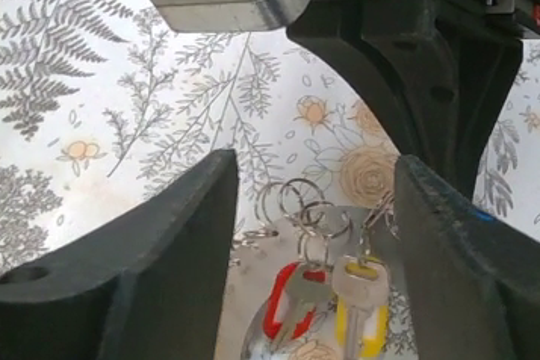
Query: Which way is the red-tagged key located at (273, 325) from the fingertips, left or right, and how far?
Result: For the red-tagged key located at (273, 325): 2.0 cm left.
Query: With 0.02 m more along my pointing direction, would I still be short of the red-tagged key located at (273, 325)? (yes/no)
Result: no
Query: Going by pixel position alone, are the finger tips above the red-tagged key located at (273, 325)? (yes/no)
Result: Yes.
